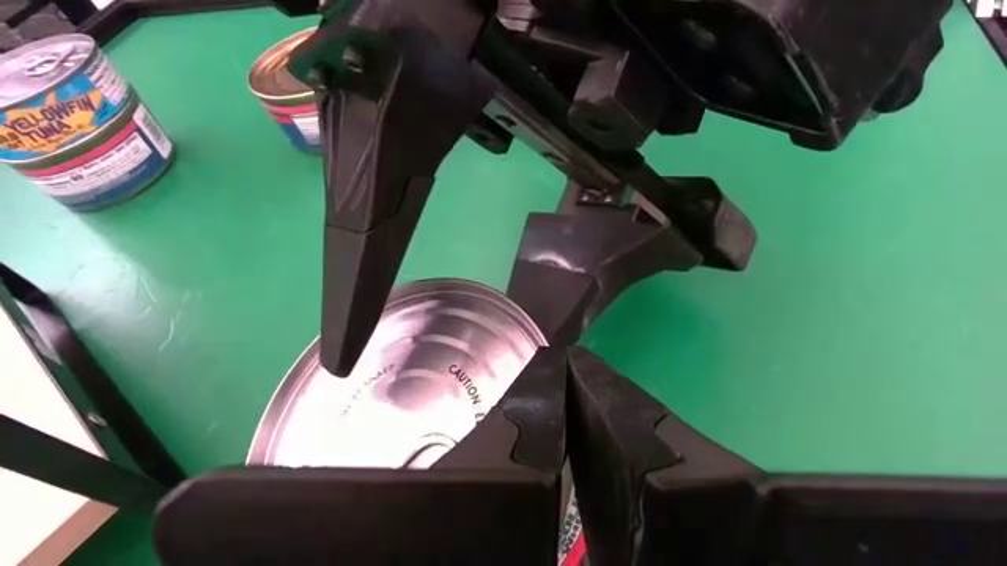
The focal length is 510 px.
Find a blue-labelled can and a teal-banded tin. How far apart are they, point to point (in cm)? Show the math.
Blue-labelled can: pixel (65, 91), depth ≈ 28.3 cm
Teal-banded tin: pixel (99, 172), depth ≈ 30.8 cm
Difference across the image ≈ 3.9 cm
Depth difference = 30.8 − 28.3 = 2.5 cm
Total distance = √(difference across the image² + depth difference²) = √(3.9² + 2.5²) = 4.6 cm
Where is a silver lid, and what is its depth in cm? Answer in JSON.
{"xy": [43, 62], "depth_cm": 29.7}
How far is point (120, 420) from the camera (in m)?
0.223
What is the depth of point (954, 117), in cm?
25.8
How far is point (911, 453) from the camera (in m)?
0.167
